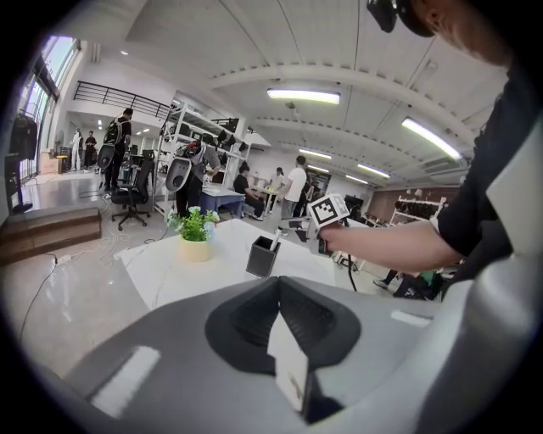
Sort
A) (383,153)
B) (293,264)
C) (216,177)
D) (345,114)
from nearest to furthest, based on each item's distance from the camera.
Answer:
(293,264), (345,114), (383,153), (216,177)

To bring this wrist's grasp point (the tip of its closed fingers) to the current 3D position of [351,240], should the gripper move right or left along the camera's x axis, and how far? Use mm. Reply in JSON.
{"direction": "right", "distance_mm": 173}

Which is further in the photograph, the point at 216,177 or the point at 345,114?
the point at 216,177

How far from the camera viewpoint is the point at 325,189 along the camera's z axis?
4.798m

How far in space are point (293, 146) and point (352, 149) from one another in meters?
2.137

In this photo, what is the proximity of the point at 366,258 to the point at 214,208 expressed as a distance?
1.909 m

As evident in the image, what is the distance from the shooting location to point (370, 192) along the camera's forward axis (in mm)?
4300

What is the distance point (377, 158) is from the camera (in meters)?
3.246

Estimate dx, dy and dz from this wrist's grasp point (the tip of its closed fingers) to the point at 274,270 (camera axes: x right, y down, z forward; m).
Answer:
(-0.004, 0.169, 0.379)

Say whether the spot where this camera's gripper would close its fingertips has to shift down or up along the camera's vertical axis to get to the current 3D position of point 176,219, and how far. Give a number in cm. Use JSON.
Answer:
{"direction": "up", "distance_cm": 3.9}

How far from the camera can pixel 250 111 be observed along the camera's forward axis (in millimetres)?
3056

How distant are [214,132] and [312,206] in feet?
10.345

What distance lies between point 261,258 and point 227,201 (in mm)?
1786

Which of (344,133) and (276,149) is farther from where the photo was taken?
(276,149)

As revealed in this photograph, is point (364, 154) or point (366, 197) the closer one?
point (364, 154)

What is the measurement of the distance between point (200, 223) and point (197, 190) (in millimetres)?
1483

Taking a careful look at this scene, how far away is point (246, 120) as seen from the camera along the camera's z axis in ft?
10.488

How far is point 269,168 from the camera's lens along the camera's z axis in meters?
4.878

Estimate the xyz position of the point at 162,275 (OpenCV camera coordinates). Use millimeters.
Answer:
(-333, 179, 292)

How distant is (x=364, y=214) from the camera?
4.494m

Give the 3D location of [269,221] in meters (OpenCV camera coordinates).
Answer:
(-0.105, 0.158, 3.319)

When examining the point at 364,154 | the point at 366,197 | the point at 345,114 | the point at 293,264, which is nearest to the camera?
the point at 293,264

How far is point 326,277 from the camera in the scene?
51.8 cm

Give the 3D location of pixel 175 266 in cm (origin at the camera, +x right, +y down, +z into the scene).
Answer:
(-32.3, 16.8, 34.4)

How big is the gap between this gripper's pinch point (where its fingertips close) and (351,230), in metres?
0.243

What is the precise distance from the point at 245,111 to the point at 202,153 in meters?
2.602

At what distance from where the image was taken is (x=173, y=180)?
1.374 metres
